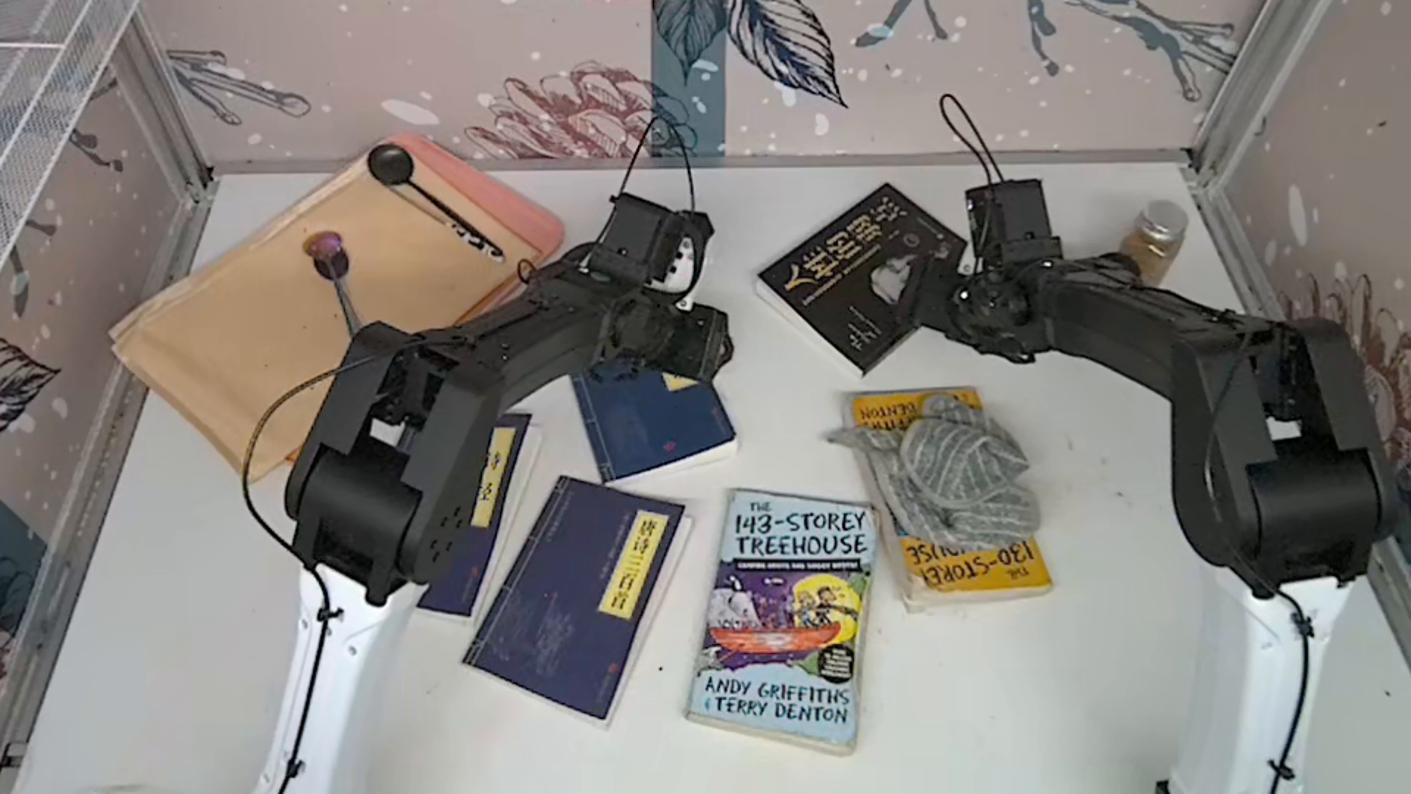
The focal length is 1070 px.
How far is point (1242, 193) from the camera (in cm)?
126.1
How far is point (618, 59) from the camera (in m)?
1.193
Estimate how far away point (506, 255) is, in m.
1.146
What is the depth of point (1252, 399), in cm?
57.3
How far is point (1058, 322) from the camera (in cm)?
76.1
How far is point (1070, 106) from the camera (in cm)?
123.5
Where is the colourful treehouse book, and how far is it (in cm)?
(788, 578), 88.9 cm
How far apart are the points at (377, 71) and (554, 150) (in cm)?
22.2
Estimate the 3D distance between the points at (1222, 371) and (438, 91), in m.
0.884
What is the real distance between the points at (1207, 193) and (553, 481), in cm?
85.3
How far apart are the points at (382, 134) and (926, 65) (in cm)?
63.0
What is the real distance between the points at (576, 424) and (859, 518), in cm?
27.8
